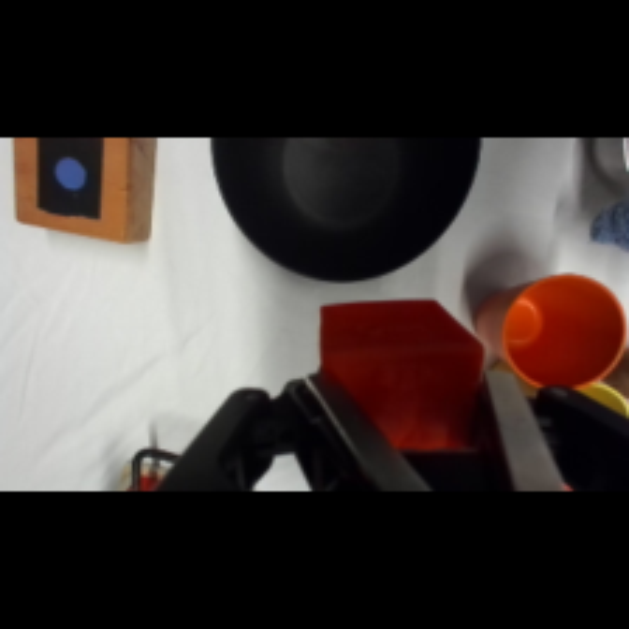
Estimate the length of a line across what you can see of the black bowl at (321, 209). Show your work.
Real span ≈ 15.9 cm
Edges: (228, 209), (459, 209)
Apparent span = 459 - 228 = 231 px
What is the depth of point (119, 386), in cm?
34.2
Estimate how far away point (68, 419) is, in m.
0.35
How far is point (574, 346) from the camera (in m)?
0.27
